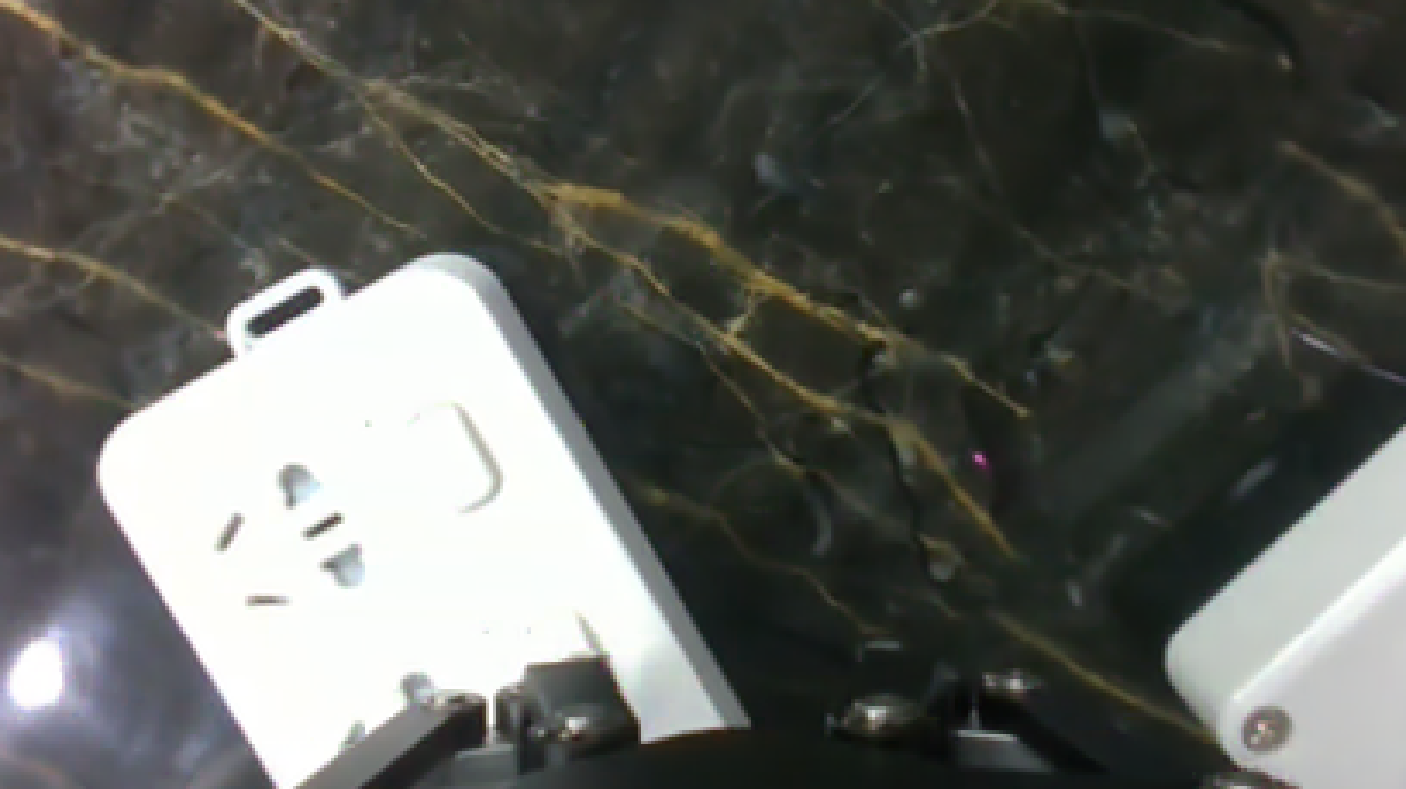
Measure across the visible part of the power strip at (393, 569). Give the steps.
Real size ≈ 7.5 cm
Opposite edges: (212, 674), (595, 455)
Size in the image = √((595 − 212)² + (674 − 455)²) = 441 px
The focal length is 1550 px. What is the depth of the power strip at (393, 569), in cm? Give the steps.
Depth = focal length × real size / size in the image = 1550 × 7.5 / 441 = 26.4 cm
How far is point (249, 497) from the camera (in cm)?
26.7
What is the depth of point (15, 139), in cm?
29.0
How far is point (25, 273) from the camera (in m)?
0.292
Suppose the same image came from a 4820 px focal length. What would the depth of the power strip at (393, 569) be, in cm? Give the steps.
Depth = focal length × real size / size in the image = 4820 × 7.5 / 441 = 82.0 cm
